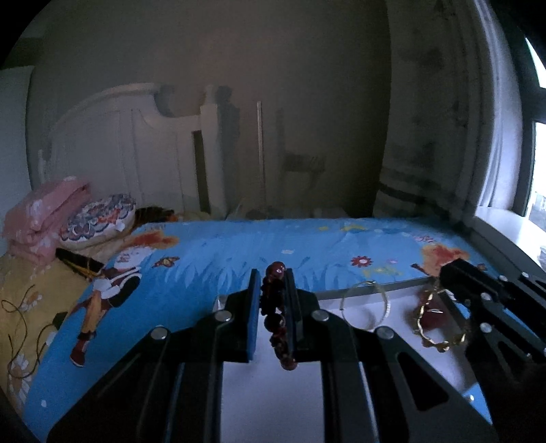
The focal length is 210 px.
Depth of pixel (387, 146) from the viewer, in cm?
63.2 cm.
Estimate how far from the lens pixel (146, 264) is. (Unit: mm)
318 mm.
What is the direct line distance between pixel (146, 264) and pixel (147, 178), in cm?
72.2 cm.
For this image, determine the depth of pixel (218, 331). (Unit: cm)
6.4 cm.
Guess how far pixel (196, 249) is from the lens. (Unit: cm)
36.3 cm.
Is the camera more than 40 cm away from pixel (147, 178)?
Yes.
